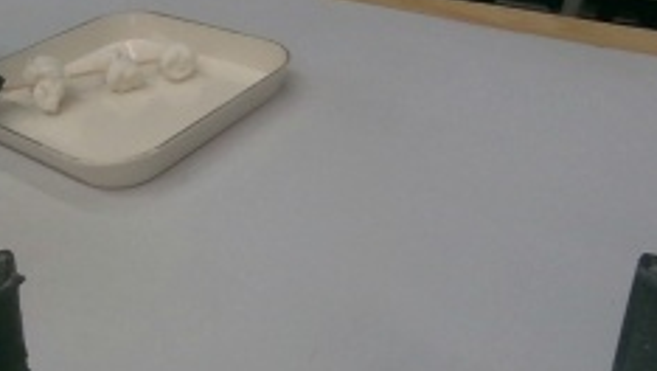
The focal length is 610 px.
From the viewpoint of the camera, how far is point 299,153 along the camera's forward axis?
0.301 meters

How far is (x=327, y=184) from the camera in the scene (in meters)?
0.279

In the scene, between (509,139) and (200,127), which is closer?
(200,127)

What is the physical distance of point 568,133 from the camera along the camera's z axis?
318mm

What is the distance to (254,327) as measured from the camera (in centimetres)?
20.8

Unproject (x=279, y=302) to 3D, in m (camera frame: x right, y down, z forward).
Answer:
(-0.018, 0.042, 0.218)

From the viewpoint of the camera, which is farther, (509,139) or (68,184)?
(509,139)

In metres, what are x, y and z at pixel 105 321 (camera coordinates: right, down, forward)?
(-0.080, 0.048, 0.207)

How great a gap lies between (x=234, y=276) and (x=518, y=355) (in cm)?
10.2

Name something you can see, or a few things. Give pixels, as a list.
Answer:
- tray (223, 102)

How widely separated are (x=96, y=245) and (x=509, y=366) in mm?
161

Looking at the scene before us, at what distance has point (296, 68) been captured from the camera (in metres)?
0.378

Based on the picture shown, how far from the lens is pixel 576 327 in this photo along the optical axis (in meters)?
0.213

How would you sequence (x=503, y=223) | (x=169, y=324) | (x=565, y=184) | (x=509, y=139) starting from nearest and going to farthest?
(x=169, y=324)
(x=503, y=223)
(x=565, y=184)
(x=509, y=139)

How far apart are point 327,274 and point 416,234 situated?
0.142 feet

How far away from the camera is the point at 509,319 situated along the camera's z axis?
21.5 centimetres

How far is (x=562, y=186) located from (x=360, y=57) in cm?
15.9

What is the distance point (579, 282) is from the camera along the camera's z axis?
0.231 m
